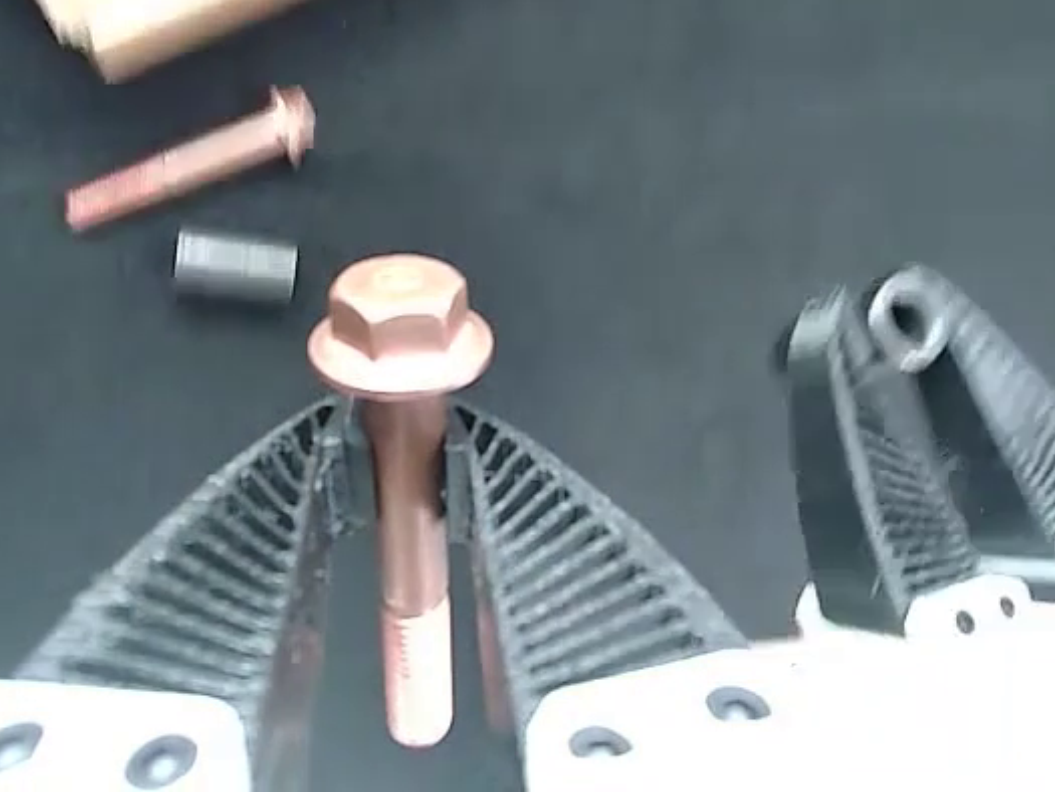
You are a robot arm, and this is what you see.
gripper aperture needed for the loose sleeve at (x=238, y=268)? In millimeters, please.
around 20 mm

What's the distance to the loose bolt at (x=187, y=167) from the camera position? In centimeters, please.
around 28.2 cm

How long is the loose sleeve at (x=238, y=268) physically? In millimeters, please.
around 37 mm

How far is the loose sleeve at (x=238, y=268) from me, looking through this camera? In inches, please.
around 11.1 in

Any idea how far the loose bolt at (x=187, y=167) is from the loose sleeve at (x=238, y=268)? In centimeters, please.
around 3.5 cm

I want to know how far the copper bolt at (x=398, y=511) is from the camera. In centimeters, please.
around 13.0 cm

